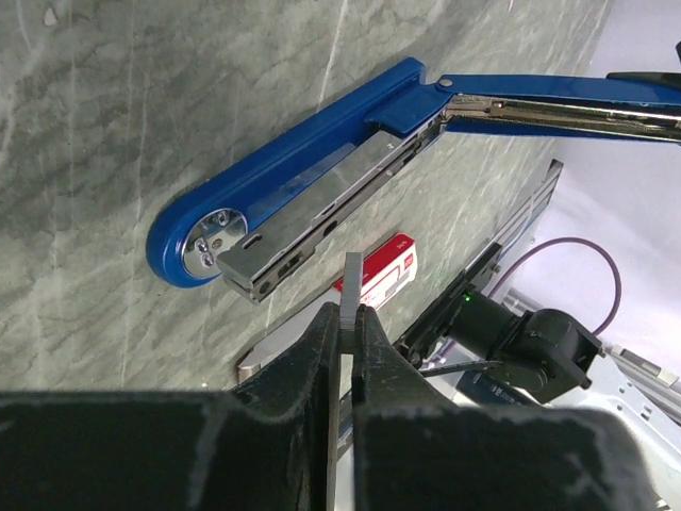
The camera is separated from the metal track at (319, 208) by 0.169 m.
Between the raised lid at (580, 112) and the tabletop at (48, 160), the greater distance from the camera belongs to the raised lid.
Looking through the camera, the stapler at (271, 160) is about 0.174 m away.
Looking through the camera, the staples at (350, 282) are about 0.151 m away.
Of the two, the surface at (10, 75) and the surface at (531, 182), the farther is the surface at (531, 182).
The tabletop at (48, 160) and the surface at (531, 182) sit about 0.539 m from each other.
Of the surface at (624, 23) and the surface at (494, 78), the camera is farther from the surface at (624, 23).
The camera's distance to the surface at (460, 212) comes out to 0.396 m.
